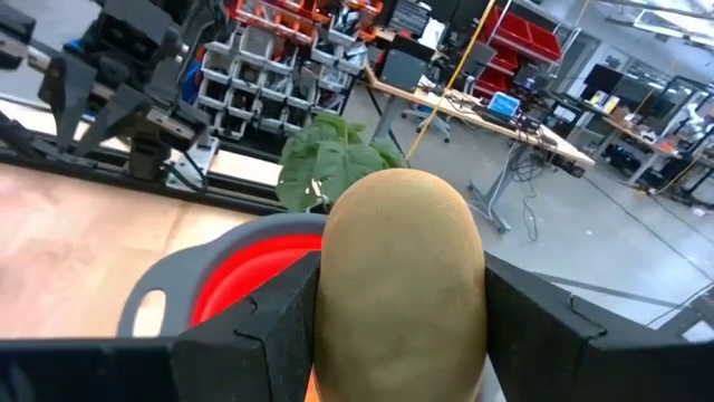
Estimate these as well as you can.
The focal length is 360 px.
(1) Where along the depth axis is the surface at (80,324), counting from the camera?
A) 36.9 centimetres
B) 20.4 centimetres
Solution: A
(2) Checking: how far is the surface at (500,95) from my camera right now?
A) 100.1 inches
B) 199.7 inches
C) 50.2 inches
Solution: A
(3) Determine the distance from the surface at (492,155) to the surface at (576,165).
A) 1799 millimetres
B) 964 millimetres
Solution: A
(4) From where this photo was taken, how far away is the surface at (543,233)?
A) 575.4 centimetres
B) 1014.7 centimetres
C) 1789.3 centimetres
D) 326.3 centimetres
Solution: D
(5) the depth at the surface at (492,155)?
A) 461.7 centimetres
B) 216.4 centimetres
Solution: A
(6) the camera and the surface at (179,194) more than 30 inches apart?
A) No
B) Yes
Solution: A
